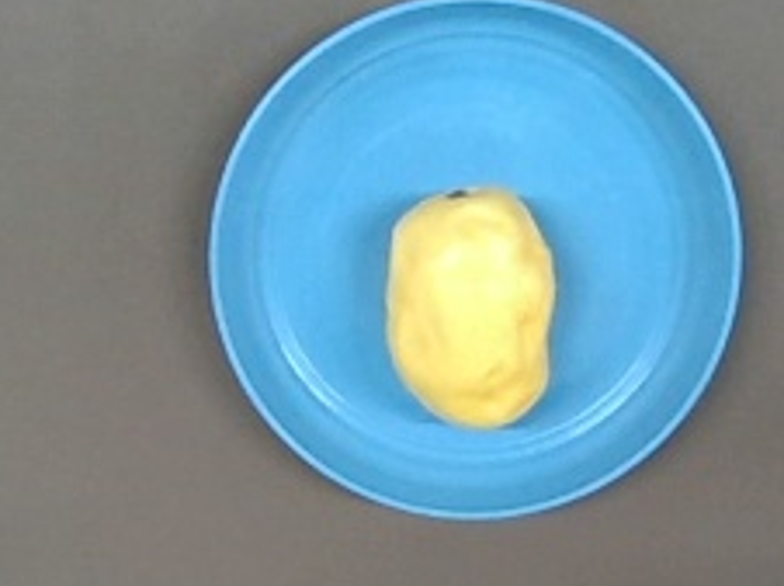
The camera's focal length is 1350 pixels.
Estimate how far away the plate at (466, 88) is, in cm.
51.1
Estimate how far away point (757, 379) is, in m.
0.53
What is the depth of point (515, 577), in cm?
56.2
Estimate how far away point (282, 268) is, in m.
0.52
